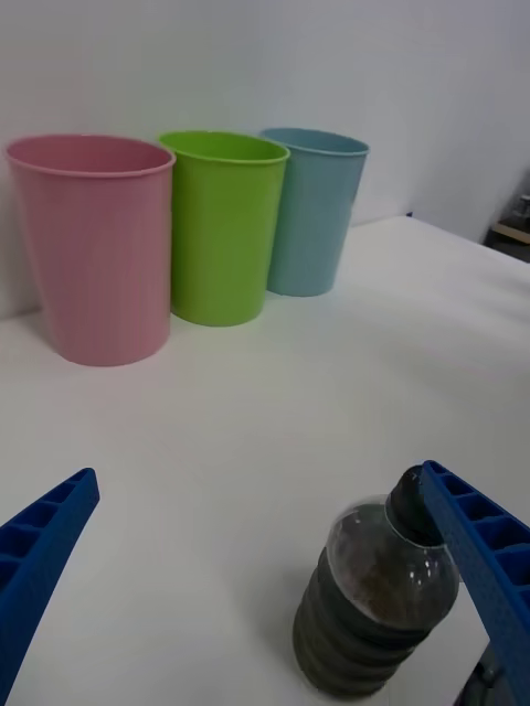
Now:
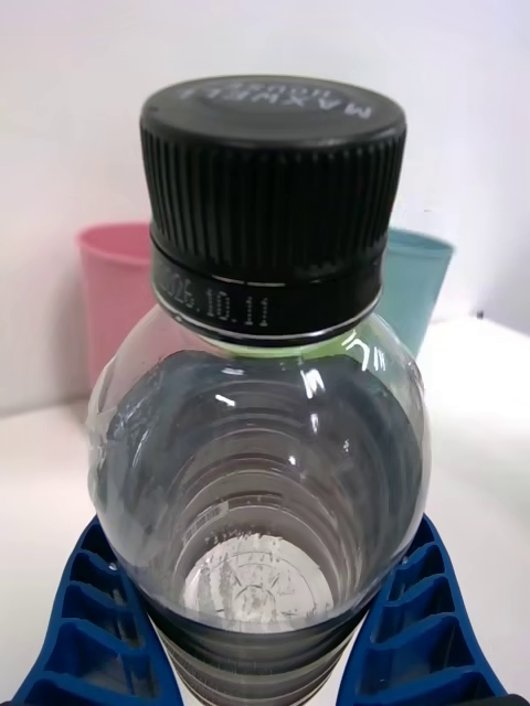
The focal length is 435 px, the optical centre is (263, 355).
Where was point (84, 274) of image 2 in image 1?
[18, 187]
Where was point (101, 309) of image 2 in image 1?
[39, 220]
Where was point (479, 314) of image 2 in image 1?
[408, 214]
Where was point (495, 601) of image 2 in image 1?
[389, 436]
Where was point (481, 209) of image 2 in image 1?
[405, 107]
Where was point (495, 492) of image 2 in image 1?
[401, 362]
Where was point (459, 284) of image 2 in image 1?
[388, 185]
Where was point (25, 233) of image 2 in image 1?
out of view
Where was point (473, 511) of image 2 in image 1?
[381, 377]
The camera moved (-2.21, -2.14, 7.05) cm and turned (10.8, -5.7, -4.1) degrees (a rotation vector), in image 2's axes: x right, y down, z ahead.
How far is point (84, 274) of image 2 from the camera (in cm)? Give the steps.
Match in image 1: (18, 187)
Lens distortion: small
Without the rotation = (18, 187) rotated by (-10.8, 5.7, 4.1) degrees = (92, 268)
Shift in x = 92 - 84 = 8 px, too small to triangulate
Estimated depth: about 38.5 cm
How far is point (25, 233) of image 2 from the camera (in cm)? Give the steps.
Match in image 1: out of view, so can't triangulate
Estimated depth: about 43.8 cm
